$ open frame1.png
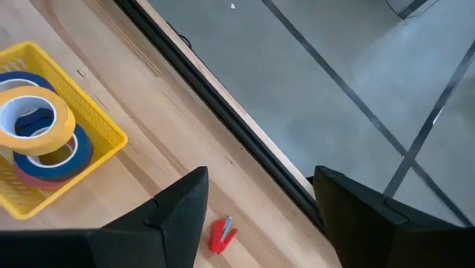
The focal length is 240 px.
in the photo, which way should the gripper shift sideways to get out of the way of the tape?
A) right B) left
A
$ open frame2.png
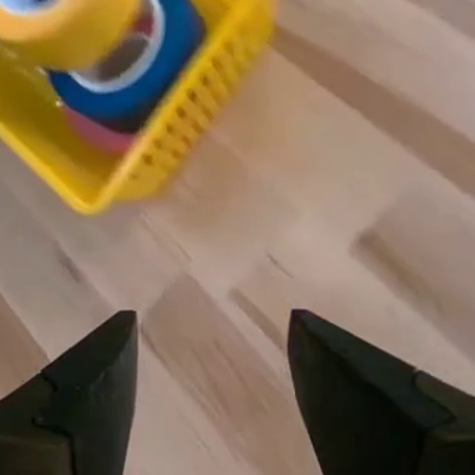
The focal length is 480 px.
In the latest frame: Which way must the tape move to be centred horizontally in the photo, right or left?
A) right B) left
A
